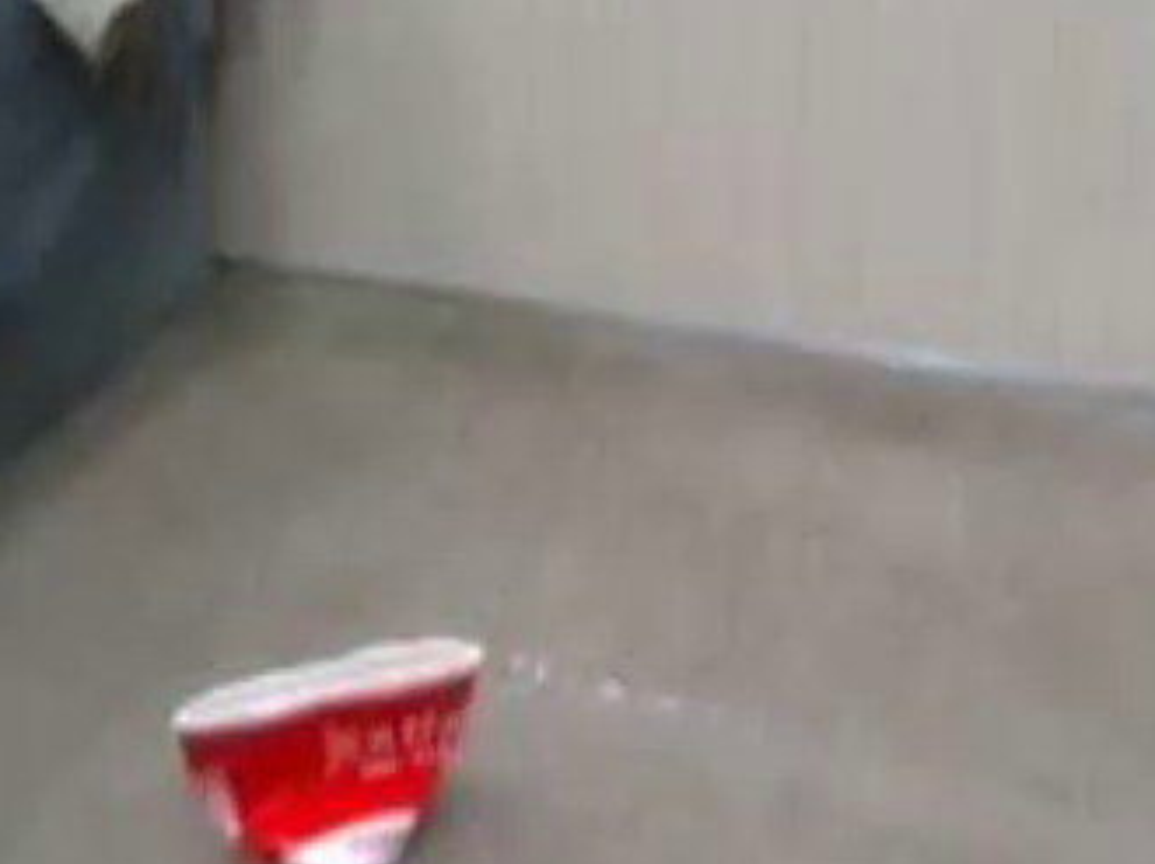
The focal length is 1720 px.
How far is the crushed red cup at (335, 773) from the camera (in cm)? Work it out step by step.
Actual size ~ 13.3 cm
Endpoints: (208, 807), (459, 742)
Size in pixels = sqrt((459 - 208)**2 + (807 - 742)**2) = 259 px
Depth = focal length * actual size / size in pixels = 1720 * 13.3 / 259 = 88.3 cm
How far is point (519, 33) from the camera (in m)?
1.352
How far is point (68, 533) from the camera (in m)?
1.169
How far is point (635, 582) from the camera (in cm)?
110.2
